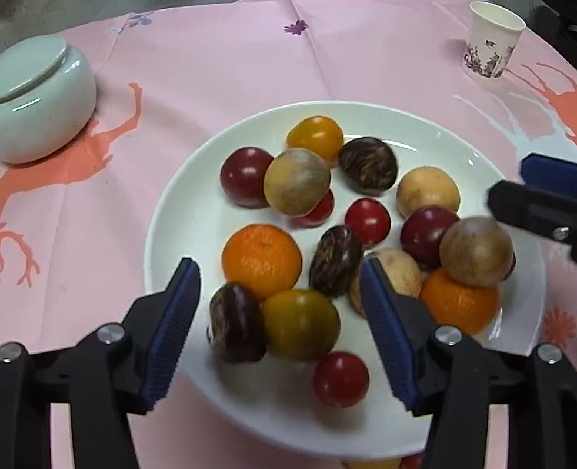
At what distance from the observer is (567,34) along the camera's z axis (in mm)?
818

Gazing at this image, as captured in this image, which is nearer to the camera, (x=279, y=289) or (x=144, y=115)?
(x=279, y=289)

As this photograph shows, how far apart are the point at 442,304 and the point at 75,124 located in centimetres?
32.6

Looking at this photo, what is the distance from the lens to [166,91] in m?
0.32

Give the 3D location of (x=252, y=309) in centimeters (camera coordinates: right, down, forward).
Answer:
(-1.7, 3.7, 17.3)

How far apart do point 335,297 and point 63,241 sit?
0.20 meters

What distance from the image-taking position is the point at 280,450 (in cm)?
17.4

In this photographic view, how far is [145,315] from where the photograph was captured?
9.1cm

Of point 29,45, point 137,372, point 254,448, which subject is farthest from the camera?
point 29,45

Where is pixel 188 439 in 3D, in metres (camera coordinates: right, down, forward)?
(-0.053, 0.117, 0.173)

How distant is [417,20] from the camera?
0.42 m

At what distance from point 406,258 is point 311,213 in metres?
0.07

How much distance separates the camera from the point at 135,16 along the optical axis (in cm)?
41.8

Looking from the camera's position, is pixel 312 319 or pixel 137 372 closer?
pixel 137 372

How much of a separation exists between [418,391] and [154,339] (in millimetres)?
63

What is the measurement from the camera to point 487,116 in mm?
321

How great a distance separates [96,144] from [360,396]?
11.35 inches

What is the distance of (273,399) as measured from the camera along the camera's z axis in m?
0.18

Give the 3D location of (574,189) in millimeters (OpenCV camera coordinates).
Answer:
(144, -15, 139)

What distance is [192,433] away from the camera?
17.5 centimetres

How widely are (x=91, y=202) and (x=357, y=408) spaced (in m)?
0.23

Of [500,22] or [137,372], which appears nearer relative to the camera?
[137,372]

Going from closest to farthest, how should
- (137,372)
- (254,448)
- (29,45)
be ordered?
1. (137,372)
2. (254,448)
3. (29,45)
